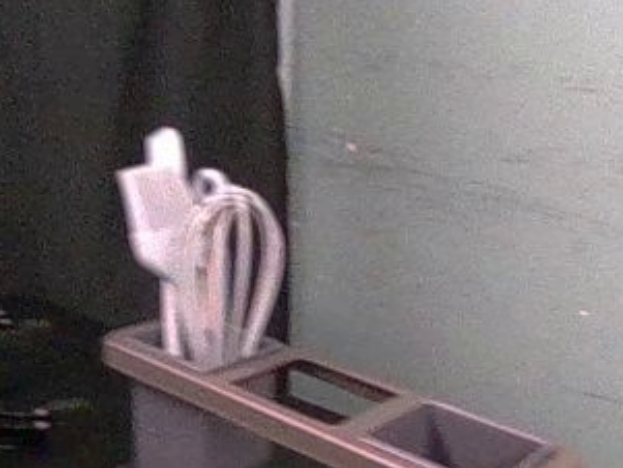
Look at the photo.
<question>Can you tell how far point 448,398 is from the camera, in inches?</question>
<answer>38.3 in.</answer>
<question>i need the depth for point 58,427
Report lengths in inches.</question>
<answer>19.2 in.</answer>
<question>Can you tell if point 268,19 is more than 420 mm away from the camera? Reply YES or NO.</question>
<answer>YES.</answer>
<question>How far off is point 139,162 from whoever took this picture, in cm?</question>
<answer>100.1 cm.</answer>
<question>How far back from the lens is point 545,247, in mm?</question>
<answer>860 mm.</answer>
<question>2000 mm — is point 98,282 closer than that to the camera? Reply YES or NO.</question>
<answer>YES.</answer>
